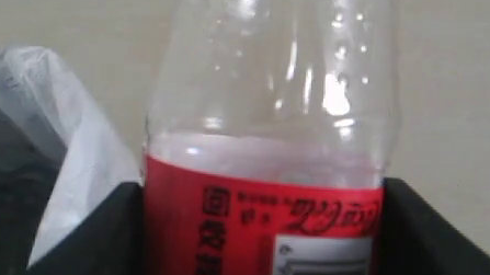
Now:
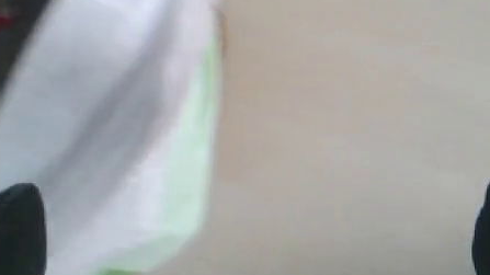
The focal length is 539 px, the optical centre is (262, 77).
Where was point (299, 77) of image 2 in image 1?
hidden
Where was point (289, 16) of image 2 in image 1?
hidden
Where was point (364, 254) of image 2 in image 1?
out of view
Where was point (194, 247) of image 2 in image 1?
out of view
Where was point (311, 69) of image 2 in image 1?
hidden
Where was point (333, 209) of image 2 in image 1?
out of view
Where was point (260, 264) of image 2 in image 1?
out of view
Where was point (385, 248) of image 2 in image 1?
out of view
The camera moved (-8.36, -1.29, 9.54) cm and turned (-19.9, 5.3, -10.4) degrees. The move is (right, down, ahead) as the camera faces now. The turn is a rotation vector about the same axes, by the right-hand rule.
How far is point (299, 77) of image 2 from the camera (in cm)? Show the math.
Same point in image 1: hidden, so can't triangulate
Depth by eye ≈ 39.7 cm
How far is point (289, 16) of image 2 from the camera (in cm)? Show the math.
Same point in image 1: hidden, so can't triangulate
Depth by eye ≈ 40.7 cm
